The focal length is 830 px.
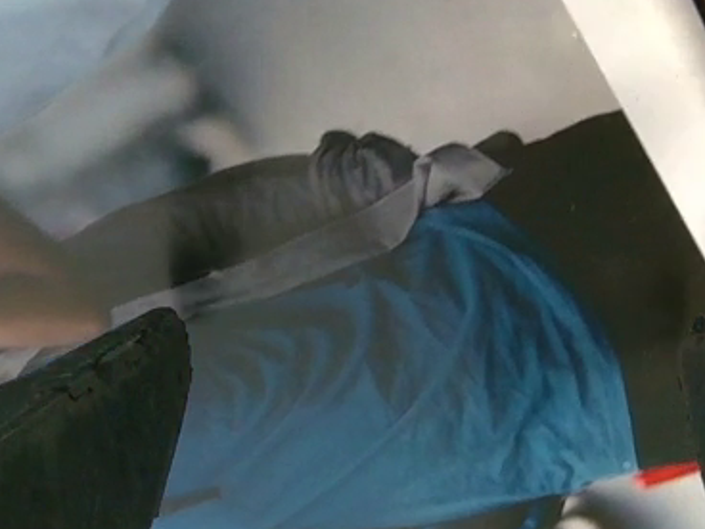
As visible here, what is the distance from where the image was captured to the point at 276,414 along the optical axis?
0.570ft

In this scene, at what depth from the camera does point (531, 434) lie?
0.172 meters

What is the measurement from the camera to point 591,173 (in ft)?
0.441

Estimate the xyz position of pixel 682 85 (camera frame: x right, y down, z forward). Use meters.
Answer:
(0.052, -0.028, 0.124)

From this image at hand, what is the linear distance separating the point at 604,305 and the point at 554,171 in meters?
0.031

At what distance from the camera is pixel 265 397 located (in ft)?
0.561

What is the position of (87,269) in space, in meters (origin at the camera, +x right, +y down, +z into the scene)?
(-0.047, 0.001, 0.153)

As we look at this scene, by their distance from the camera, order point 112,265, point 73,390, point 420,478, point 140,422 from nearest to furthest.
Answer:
point 73,390, point 140,422, point 112,265, point 420,478

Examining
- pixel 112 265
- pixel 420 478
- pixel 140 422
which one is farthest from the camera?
pixel 420 478

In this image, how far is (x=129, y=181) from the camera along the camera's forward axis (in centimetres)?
14.2

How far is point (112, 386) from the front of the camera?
12.1cm

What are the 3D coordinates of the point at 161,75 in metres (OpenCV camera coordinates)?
(-0.029, -0.029, 0.129)

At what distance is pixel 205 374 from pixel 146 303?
0.065ft

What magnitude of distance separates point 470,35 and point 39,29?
2.51 inches

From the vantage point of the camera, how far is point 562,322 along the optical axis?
0.505 ft

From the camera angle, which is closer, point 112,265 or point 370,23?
point 370,23

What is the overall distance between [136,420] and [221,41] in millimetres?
58

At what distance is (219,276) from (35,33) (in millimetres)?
50

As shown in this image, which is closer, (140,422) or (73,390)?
(73,390)

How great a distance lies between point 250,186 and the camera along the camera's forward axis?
5.53 inches

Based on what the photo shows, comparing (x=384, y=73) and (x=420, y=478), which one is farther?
(x=420, y=478)

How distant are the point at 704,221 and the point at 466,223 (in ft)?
0.136

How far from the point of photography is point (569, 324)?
0.154 m
